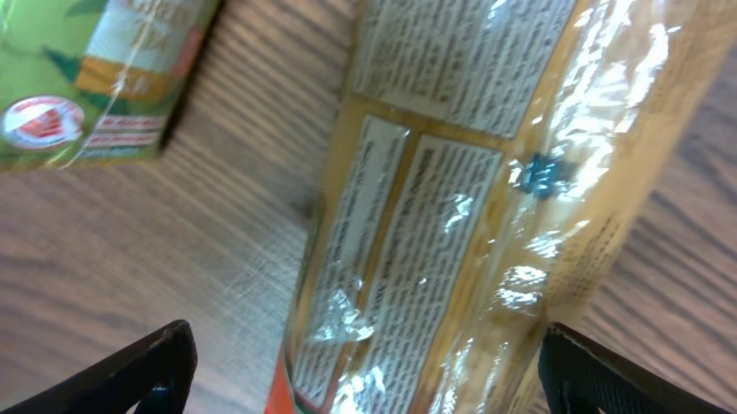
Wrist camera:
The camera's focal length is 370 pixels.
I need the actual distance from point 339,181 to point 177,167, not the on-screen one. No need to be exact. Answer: Estimated: 8 cm.
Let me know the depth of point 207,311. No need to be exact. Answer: That's 15 cm.
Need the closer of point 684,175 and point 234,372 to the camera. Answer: It's point 684,175.
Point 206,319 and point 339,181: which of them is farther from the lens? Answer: Point 206,319 is more distant.
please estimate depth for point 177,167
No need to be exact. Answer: Around 13 cm.
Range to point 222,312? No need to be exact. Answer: I'd estimate 15 cm.
